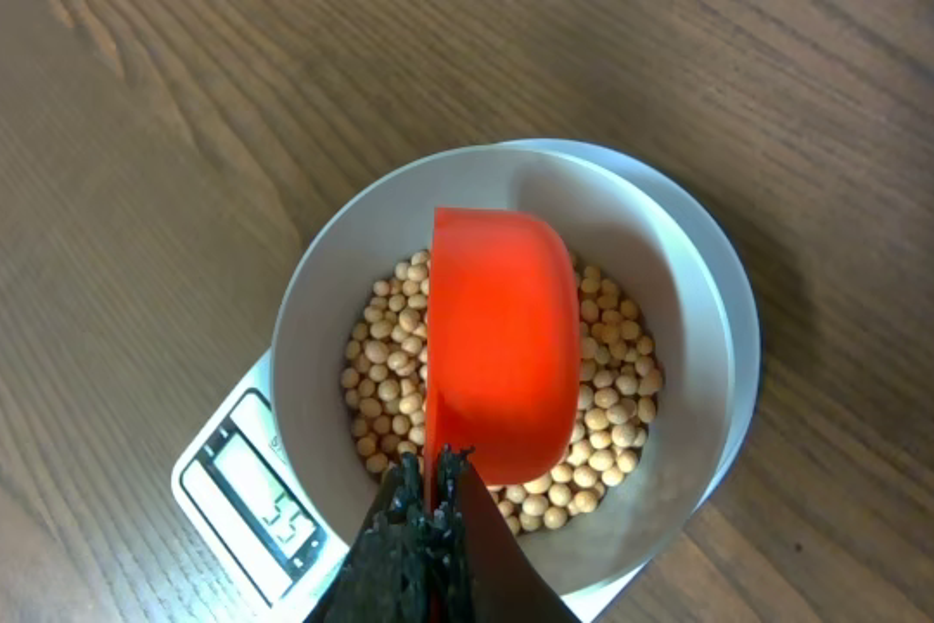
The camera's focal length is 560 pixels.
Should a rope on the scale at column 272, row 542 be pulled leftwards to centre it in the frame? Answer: No.
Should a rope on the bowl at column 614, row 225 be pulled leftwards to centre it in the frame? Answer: Yes.
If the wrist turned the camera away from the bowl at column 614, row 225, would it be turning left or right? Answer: Left.
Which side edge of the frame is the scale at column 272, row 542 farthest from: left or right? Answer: Right.
